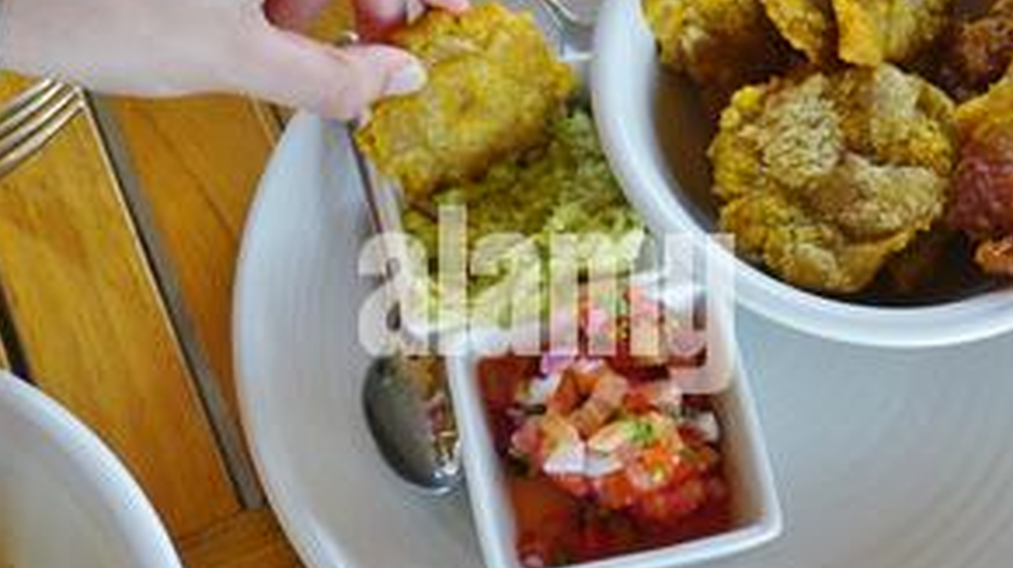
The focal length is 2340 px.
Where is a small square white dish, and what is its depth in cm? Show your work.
Pixel: (638, 562)
Opposite edges: (471, 496), (764, 444)
Size in the image = √((764 - 471)² + (496 - 444)²) = 298 px
Real size ≈ 8.8 cm
Depth = focal length · real size / size in the image = 2340 · 8.8 / 298 = 69.1 cm
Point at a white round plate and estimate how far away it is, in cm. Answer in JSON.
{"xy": [858, 465], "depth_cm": 72.1}
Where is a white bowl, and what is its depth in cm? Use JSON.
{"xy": [684, 130], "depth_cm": 72.1}
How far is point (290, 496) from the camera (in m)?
0.71
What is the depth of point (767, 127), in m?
0.68
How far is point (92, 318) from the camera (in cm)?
75.1
